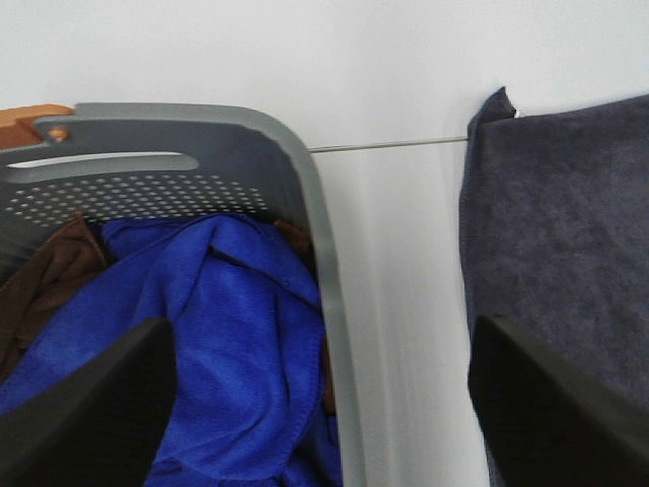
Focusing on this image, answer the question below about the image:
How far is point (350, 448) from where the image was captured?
0.236 meters

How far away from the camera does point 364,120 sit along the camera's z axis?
45.4cm

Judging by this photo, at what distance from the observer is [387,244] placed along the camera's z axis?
1.402 ft

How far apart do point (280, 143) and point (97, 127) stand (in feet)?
0.311

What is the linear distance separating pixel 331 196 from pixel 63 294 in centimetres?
22.1

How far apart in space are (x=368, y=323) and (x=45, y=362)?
23.7cm

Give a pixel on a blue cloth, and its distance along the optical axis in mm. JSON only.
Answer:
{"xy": [223, 325], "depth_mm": 336}

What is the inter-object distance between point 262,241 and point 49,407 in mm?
271

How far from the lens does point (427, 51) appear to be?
1.534ft

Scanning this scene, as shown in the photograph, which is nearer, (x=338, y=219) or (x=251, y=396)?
(x=251, y=396)

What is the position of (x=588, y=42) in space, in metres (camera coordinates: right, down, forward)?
(0.244, -0.164, 0.463)

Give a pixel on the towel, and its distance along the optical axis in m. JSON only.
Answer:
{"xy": [568, 234], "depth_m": 0.422}

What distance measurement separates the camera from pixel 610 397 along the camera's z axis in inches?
3.25

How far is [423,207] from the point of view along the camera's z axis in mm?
434

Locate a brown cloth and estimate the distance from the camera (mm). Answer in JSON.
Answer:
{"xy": [41, 284], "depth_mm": 365}

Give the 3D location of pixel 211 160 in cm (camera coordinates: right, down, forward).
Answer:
(-6.4, -3.5, 29.1)

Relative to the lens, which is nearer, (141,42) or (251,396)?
(251,396)

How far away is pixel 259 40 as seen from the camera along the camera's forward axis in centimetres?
47.7

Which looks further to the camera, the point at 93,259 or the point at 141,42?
the point at 141,42

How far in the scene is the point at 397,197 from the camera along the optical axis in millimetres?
437
